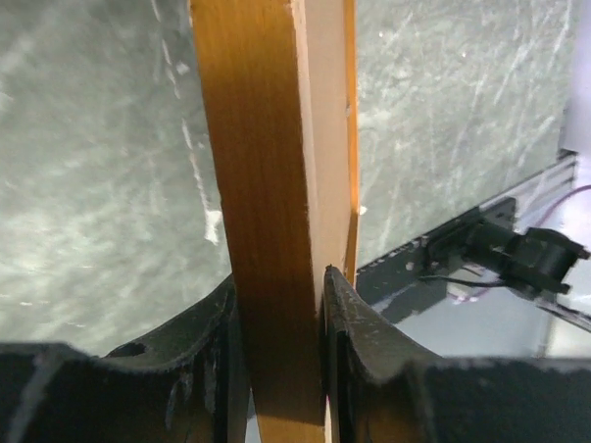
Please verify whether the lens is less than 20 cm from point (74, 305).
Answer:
no
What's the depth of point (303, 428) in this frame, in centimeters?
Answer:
Point (303, 428) sits about 12.1 cm away.
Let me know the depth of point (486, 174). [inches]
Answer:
About 23.2 in from the camera.
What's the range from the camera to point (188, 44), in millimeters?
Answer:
Point (188, 44) sits about 317 mm away.
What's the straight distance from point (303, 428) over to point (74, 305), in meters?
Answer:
About 0.276 m.
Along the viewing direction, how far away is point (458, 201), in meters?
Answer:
0.573 m, roughly.
